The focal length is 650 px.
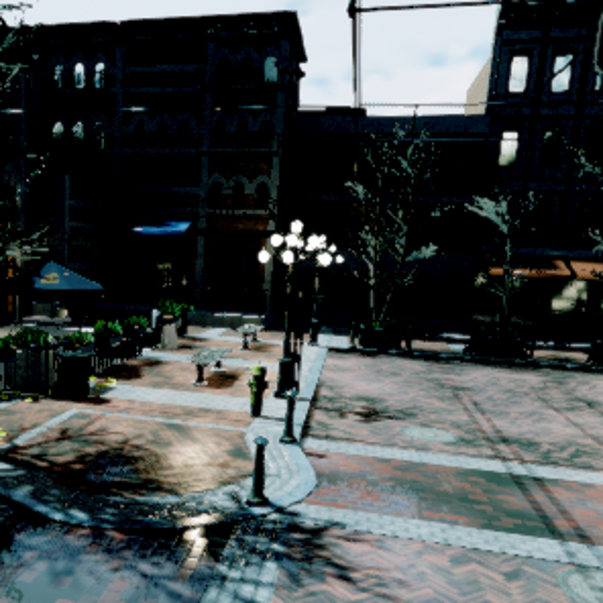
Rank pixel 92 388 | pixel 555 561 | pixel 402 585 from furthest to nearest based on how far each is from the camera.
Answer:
1. pixel 92 388
2. pixel 555 561
3. pixel 402 585

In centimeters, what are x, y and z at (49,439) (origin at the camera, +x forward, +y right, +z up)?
(951, -395, -218)

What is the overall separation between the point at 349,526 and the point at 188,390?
7.03m

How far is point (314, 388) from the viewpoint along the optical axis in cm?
1538

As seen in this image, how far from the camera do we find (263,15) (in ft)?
90.7

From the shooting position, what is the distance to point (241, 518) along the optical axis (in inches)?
297

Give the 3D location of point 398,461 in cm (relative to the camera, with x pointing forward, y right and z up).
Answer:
(1069, 144, -260)

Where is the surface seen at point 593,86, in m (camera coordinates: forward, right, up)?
(30.74, 11.29, 8.41)

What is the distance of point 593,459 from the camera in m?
12.0

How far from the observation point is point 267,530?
7375 mm

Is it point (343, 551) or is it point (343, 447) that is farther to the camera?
point (343, 447)

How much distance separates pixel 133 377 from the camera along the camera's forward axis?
48.9ft

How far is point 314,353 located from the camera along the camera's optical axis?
21.1m

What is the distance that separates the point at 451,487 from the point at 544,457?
2.91m

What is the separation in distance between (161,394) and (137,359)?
4438mm

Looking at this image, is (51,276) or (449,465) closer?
(449,465)

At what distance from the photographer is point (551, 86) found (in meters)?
30.8

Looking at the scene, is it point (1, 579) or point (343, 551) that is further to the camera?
point (343, 551)

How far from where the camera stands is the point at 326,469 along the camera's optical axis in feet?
32.4

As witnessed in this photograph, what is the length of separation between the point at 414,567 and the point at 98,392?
26.7 feet

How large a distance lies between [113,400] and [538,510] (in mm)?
7605

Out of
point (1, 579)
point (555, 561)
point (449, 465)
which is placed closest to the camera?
point (1, 579)

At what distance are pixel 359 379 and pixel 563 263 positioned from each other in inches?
622
